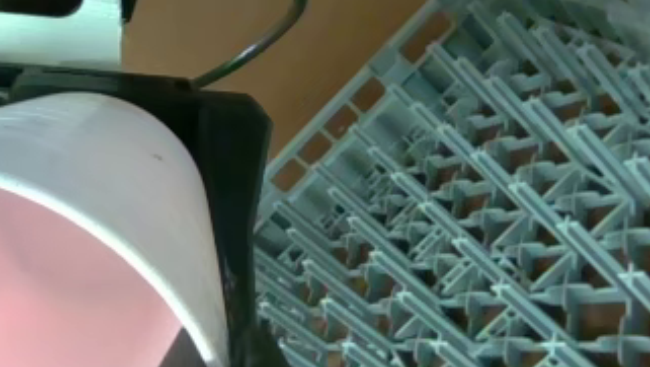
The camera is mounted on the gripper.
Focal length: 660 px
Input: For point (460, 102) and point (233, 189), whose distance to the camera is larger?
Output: point (460, 102)
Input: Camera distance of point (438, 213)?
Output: 60.5 centimeters
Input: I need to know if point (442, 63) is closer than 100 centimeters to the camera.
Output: yes
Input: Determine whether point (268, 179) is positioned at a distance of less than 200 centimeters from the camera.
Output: yes
